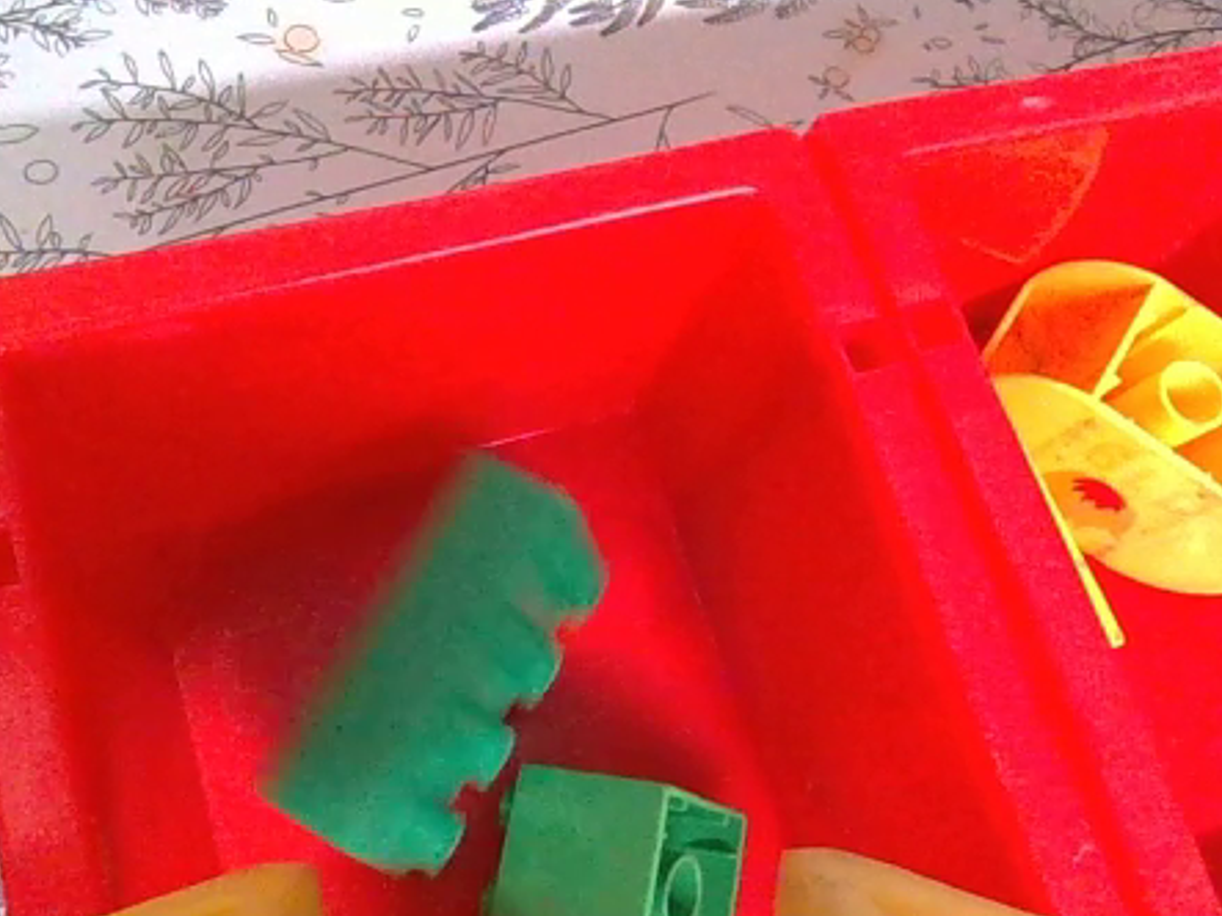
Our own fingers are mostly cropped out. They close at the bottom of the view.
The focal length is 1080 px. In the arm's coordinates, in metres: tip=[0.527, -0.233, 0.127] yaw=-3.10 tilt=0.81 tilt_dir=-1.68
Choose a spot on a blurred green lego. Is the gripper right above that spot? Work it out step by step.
Blurred green lego: at (439, 663)
Spot straight below the gripper: (467, 906)
Offset right in the image ~ -0.008 m
Offset up in the image ~ 0.034 m
Image right, in the arm's axes = (cos(yaw), sin(yaw)) = (cos(-3.10), sin(-3.10)) = (-0.999, -0.042)
Image up, in the arm's axes = (-sin(yaw), cos(yaw)) = (0.042, -0.999)
Move = offset right * image right + offset up * image up = -0.008 * (-0.999, -0.042) + 0.034 * (0.042, -0.999) = (0.009, -0.034) m
Goal = tip + move = (0.527, -0.233) + (0.009, -0.034) = (0.536, -0.267) m
Length of the move = sqrt(0.009**2 + (-0.034)**2) = 0.035 m
Lined up (within 0.02 m)? 0.035 >= 0.02, so no
